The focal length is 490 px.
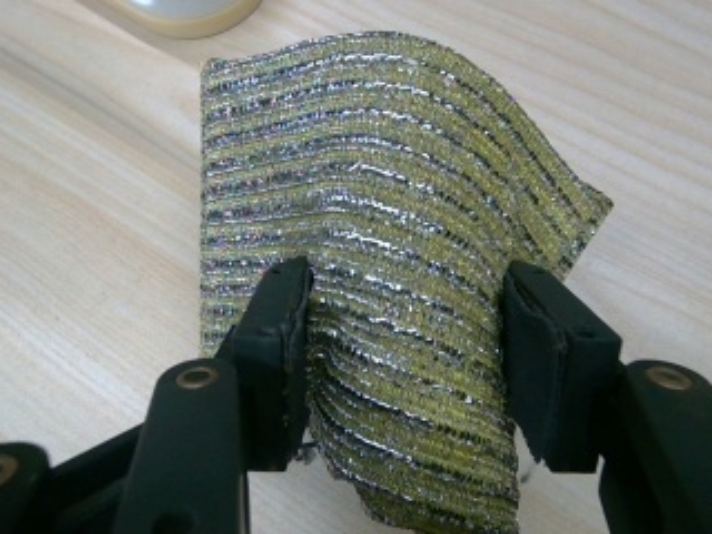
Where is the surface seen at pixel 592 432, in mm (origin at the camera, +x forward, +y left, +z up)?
(74, -36, -26)

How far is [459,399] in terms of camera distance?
82 millimetres

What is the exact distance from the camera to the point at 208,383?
2.64 inches

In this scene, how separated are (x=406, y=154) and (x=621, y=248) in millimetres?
114

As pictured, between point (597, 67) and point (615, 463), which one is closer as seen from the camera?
point (615, 463)

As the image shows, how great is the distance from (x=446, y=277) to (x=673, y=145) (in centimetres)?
14.1

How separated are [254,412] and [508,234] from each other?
5.8 centimetres

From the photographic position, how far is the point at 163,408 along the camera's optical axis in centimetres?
6.2

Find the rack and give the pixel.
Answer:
[181, 12]

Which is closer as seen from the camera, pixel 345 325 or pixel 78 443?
pixel 345 325

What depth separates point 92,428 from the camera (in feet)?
0.54

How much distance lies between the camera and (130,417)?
0.539 ft

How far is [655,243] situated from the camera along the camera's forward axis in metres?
0.17

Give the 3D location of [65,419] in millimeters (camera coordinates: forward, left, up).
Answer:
(166, 100, -52)

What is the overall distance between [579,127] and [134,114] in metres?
0.17

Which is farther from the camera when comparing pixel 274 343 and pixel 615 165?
pixel 615 165

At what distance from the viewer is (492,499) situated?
0.265 ft

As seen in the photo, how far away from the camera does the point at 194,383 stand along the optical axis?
0.07 metres
